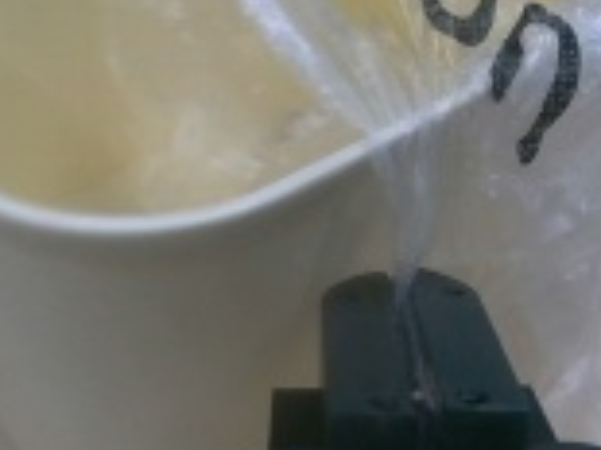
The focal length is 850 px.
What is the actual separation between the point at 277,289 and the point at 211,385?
2.4 cm

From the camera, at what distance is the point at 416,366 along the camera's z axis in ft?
0.283

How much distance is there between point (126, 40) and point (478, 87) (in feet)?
0.598

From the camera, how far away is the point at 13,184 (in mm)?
270

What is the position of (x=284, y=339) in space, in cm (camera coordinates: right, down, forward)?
(-0.2, 1.5, 11.2)

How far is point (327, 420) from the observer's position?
7.8cm

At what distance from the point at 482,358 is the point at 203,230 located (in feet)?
0.104

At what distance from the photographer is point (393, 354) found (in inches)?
3.45

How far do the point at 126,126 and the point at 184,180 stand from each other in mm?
25

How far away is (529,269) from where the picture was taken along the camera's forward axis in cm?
13.0

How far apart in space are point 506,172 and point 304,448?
4.5 cm

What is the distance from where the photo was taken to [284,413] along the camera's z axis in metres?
0.087

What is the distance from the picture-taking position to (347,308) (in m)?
0.099

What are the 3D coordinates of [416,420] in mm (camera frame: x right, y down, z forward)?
(11, 18, 77)

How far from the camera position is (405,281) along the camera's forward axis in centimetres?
11.0

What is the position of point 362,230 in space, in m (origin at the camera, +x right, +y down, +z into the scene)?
(0.007, 0.001, 0.101)

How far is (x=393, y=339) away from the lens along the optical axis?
0.297 feet
